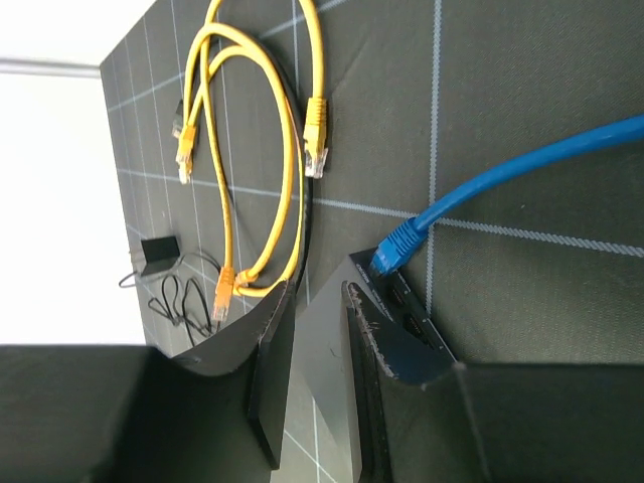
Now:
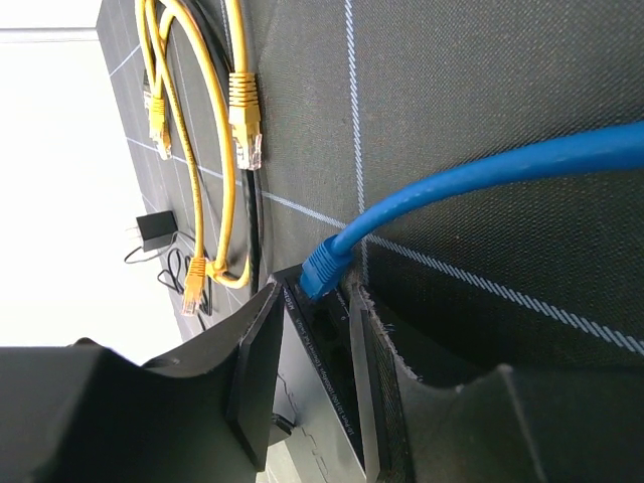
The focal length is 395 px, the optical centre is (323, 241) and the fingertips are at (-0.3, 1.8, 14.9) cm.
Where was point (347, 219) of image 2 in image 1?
[415, 209]
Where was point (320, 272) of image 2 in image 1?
[399, 247]
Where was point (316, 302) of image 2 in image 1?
[385, 277]
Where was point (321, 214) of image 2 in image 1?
[386, 209]
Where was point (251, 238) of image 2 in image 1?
[304, 239]
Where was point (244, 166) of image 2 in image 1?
[310, 174]
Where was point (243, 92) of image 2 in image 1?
[318, 113]
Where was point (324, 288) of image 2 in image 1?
[398, 260]
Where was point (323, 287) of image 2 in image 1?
[397, 262]
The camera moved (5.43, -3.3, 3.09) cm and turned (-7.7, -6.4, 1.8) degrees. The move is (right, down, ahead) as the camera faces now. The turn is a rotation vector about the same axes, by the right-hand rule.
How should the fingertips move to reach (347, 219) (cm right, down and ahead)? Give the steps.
In image 1: (415, 209)
Lens distortion: small
Without the rotation = (415, 209) rotated by (7.7, 6.4, -1.8) degrees = (464, 149)
Disparity in x = 464 - 347 = 117 px
Pixels from centre = 464 - 323 = 141 px
Depth = (focal length * move right - pixels from centre * move ahead) / disparity = (395 * 5.43 - 141 * 3.09) / 117 = (2144.85 - 435.69) / 117 = 1709.16 / 117 = 14.6 cm
Right of the camera = (x - centre x) * depth / focal length = (347 - 323) * 14.6 / 395 = 0.9 cm
Down from the camera = (y - centre y) * depth / focal length = (219 - 241) * 14.6 / 395 = -0.8 cm
From the fingertips = (right, down, depth) - fingertips = (0.9, -0.8, 14.6) - (-0.3, 1.8, 14.9) = (1.2, -2.6, -0.3) cm
Is that point where the fingertips would close? no
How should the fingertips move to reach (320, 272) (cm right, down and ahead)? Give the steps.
In image 1: (399, 247)
Lens distortion: small
Without the rotation = (399, 247) rotated by (7.7, 6.4, -1.8) degrees = (446, 190)
Disparity in x = 446 - 320 = 126 px
Pixels from centre = 446 - 323 = 123 px
Depth = (focal length * move right - pixels from centre * move ahead) / disparity = (395 * 5.43 - 123 * 3.09) / 126 = (2144.85 - 380.07) / 126 = 1764.78 / 126 = 14.0 cm
Right of the camera = (x - centre x) * depth / focal length = (320 - 323) * 14.0 / 395 = -0.1 cm
Down from the camera = (y - centre y) * depth / focal length = (272 - 241) * 14.0 / 395 = 1.1 cm
From the fingertips = (right, down, depth) - fingertips = (-0.1, 1.1, 14.0) - (-0.3, 1.8, 14.9) = (0.2, -0.7, -0.9) cm
Is that point where the fingertips would close? maybe
